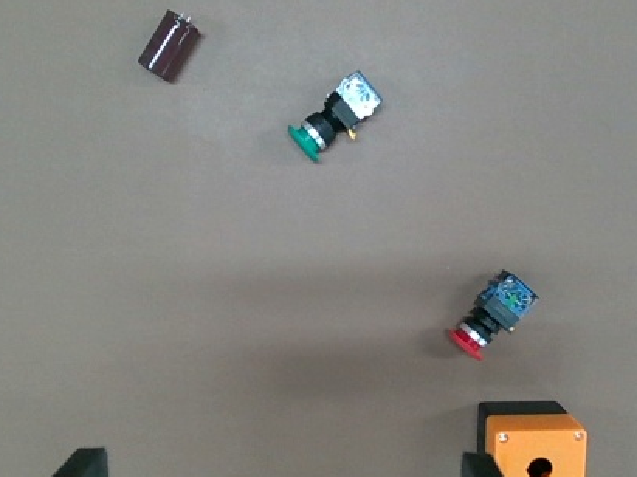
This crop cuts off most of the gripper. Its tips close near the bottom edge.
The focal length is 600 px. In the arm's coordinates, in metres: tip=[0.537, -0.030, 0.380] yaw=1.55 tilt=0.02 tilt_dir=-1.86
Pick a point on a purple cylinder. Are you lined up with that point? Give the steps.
Purple cylinder: at (175, 36)
Going straight down, the gripper lands at: (320, 265)
Offset right in the image: about -0.115 m
Offset up in the image: about 0.198 m
Image right, in the arm's axes = (cos(yaw), sin(yaw)) = (cos(1.55), sin(1.55)) = (0.021, 1.000)
Image up, in the arm's axes = (-sin(yaw), cos(yaw)) = (-1.000, 0.021)
Move = offset right * image right + offset up * image up = -0.115 * (0.021, 1.000) + 0.198 * (-1.000, 0.021) = (-0.200, -0.111) m
New position = tip + move = (0.537, -0.030) + (-0.200, -0.111) = (0.337, -0.141) m
Length of the move = sqrt((-0.200)^2 + (-0.111)^2) = 0.229 m
Lined up (within 0.02 m)? 0.229 >= 0.02, so no
